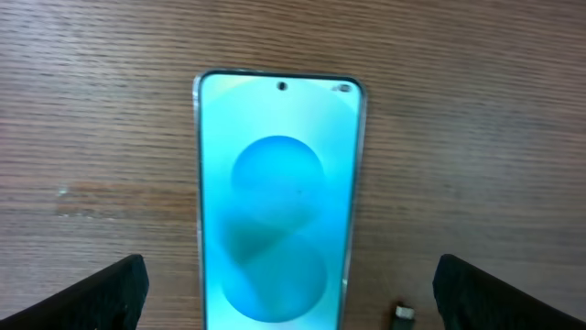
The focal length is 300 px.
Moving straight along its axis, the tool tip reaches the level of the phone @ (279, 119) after 6 cm.
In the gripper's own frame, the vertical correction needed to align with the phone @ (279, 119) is 3 cm up.
